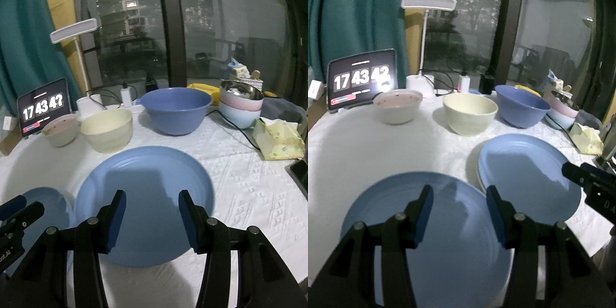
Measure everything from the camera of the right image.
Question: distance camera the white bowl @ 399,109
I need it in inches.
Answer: 10.4 in

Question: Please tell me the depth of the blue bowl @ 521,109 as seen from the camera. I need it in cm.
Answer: 30.3 cm

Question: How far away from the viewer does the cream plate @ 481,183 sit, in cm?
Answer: 19.5 cm

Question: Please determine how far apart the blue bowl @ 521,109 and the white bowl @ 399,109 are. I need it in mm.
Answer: 266 mm

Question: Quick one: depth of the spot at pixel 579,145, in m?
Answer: 0.326 m

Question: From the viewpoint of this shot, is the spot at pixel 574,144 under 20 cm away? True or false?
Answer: False

